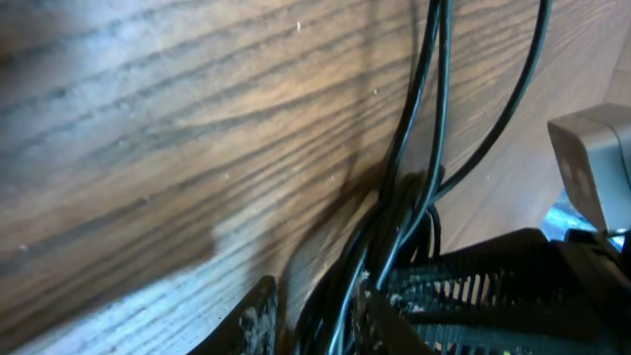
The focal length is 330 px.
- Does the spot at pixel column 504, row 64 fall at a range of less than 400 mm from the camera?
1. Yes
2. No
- 1.
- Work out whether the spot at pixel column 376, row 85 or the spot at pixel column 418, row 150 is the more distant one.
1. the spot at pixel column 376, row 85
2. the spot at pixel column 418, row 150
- 2.
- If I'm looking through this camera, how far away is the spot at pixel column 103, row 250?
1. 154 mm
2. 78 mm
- 2.
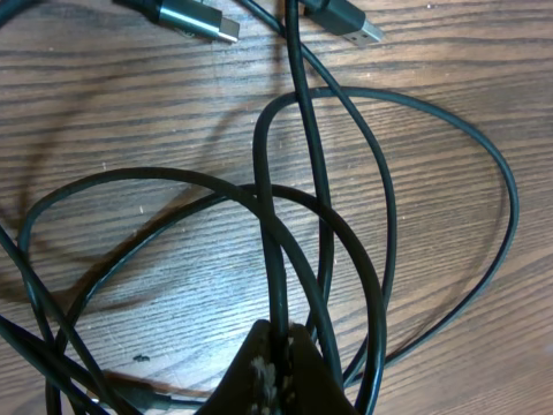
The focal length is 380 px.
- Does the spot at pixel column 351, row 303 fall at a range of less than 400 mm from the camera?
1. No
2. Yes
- 2.
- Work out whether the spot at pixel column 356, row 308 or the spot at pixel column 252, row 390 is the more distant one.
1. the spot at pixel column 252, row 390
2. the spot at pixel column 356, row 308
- 2.
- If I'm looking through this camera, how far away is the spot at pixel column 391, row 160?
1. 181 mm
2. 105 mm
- 1.
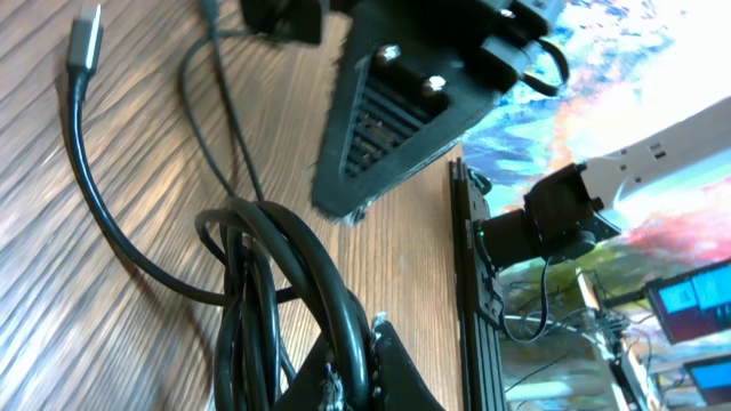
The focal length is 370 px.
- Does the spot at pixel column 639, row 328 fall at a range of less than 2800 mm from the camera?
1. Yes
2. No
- 1.
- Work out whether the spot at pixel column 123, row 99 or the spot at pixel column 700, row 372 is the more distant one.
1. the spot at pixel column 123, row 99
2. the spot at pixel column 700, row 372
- 2.
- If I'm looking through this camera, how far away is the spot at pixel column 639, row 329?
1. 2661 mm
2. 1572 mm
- 2.
